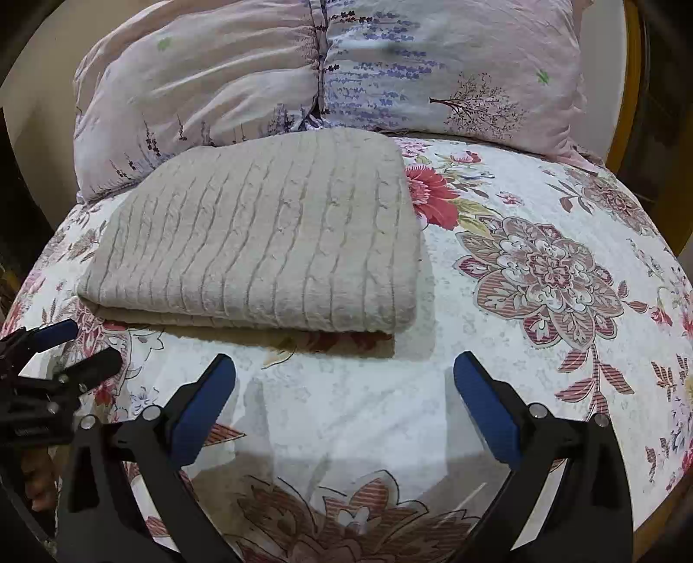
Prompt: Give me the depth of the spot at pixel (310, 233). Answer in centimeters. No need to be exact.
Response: 13

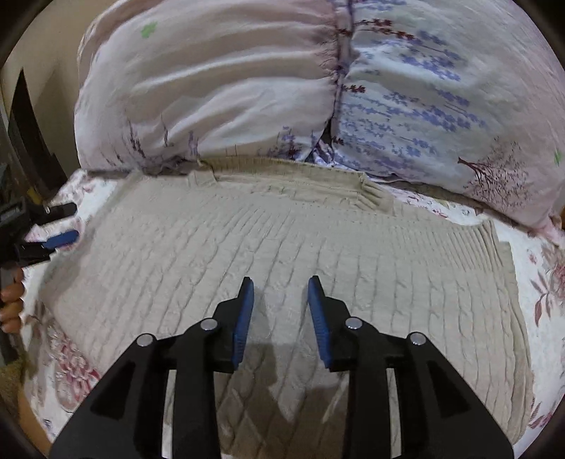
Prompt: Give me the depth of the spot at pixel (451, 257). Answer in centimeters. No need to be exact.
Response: 14

